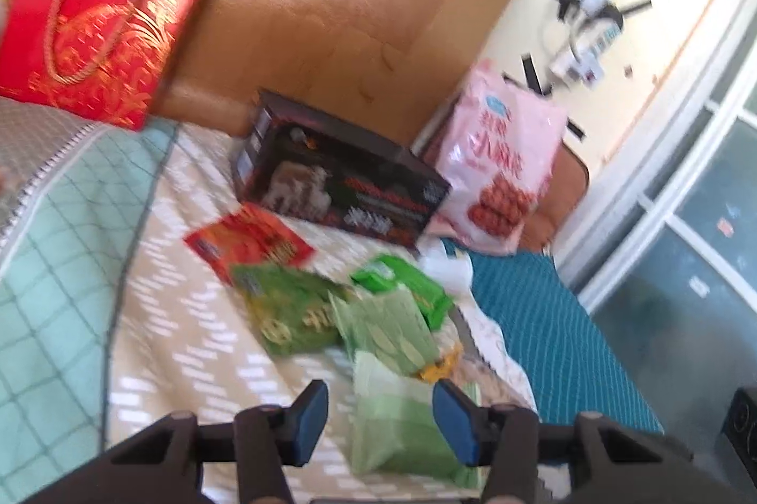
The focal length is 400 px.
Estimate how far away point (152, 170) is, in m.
0.27
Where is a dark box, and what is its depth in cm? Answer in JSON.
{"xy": [312, 166], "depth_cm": 32.4}
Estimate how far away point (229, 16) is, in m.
0.36
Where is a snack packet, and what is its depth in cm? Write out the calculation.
Pixel: (387, 272)
Opposite edges: (368, 263), (446, 313)
Span in the image = sqrt((446 - 368)^2 + (313 - 263)^2) = 93 px
Actual span: about 7.7 cm
Distance = focal length * actual span / span in the image = 400 * 7.7 / 93 = 33.1 cm
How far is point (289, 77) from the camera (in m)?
0.45
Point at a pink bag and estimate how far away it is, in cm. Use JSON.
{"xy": [500, 142], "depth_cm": 45.8}
